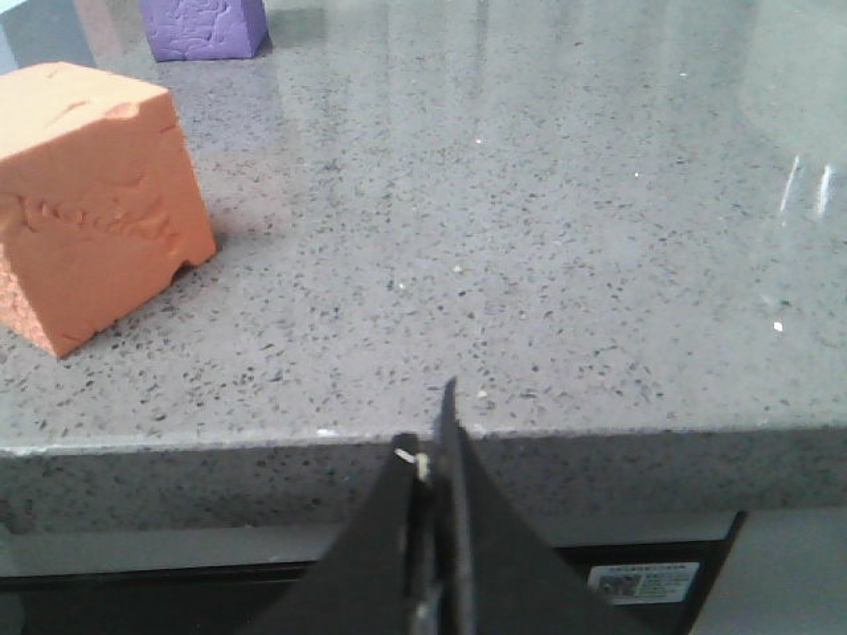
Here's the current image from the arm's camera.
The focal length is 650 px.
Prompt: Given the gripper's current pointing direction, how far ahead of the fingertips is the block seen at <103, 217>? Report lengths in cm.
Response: 8.6 centimeters in the pointing direction.

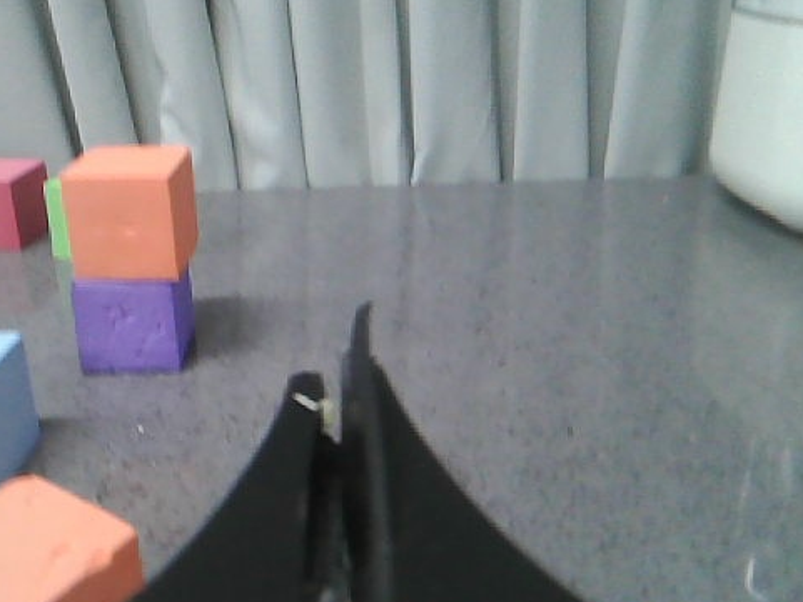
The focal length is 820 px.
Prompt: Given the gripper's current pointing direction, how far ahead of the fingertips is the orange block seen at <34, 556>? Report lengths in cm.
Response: 11.3 centimeters in the pointing direction.

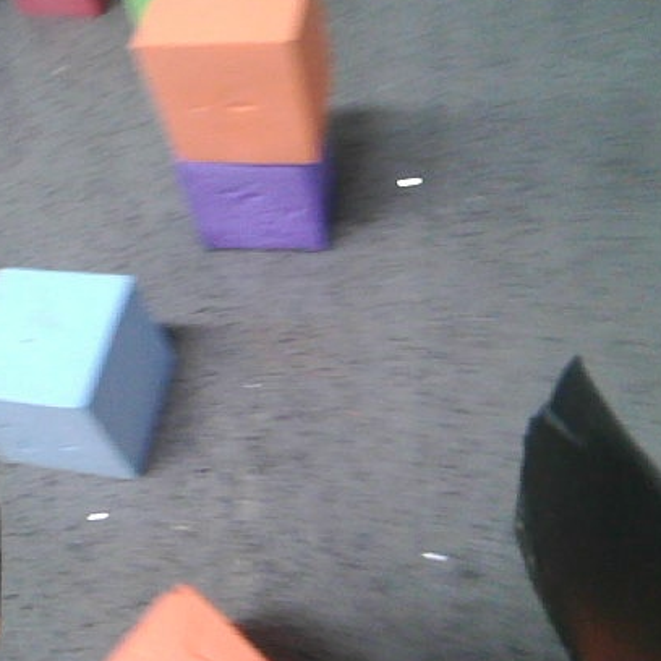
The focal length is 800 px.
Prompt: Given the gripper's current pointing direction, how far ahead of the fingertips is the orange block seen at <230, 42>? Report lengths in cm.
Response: 20.1 centimeters in the pointing direction.

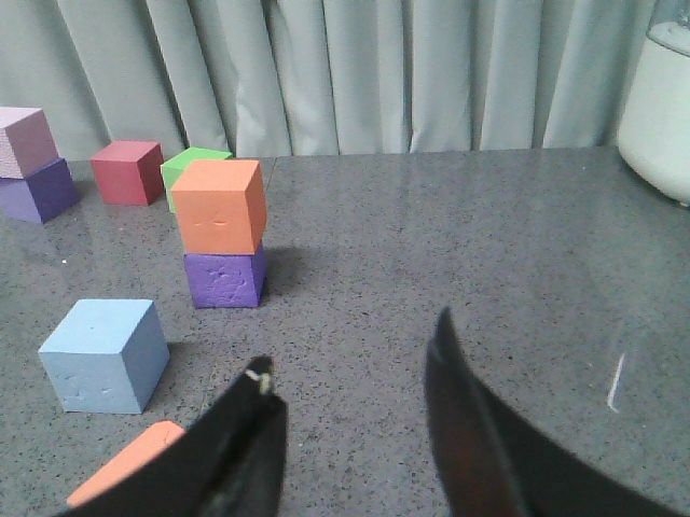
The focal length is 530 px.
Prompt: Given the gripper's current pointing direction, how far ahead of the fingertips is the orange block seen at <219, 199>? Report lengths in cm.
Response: 31.4 centimeters in the pointing direction.

